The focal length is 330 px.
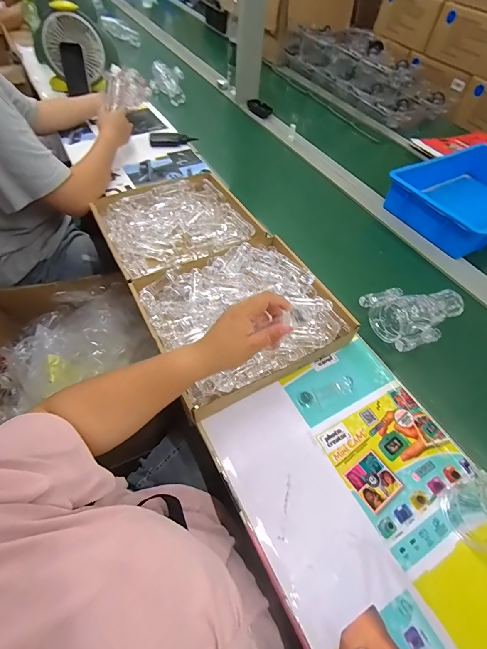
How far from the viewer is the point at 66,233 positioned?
92.5cm

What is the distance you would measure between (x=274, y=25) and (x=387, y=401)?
66.24 inches

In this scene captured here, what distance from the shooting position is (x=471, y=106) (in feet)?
5.547

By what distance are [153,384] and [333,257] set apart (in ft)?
2.601

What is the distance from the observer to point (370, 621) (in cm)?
37.5

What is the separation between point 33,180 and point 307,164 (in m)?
0.772

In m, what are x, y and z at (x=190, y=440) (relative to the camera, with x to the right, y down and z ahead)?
(-0.102, 0.225, 0.633)

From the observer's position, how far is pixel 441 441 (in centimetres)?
50.2

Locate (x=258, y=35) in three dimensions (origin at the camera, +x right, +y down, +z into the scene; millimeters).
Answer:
(49, -963, 1087)

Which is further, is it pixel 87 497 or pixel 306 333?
pixel 306 333

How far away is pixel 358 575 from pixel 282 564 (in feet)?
0.307

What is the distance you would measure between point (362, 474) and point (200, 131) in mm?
1361

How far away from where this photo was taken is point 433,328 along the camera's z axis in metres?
0.597

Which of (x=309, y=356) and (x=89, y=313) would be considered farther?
(x=89, y=313)

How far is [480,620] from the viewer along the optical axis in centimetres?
38.6

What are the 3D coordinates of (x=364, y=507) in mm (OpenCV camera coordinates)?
(166, 250, 446)

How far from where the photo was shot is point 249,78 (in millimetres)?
1194

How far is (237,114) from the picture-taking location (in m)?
1.280

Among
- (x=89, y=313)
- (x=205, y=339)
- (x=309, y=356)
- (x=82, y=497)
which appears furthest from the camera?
(x=89, y=313)

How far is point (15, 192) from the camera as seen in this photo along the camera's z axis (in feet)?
2.266

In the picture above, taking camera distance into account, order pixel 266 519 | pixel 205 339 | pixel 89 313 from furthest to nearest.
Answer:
pixel 89 313, pixel 266 519, pixel 205 339

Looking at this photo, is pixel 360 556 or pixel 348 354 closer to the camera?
pixel 360 556

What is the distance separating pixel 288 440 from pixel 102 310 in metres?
0.598
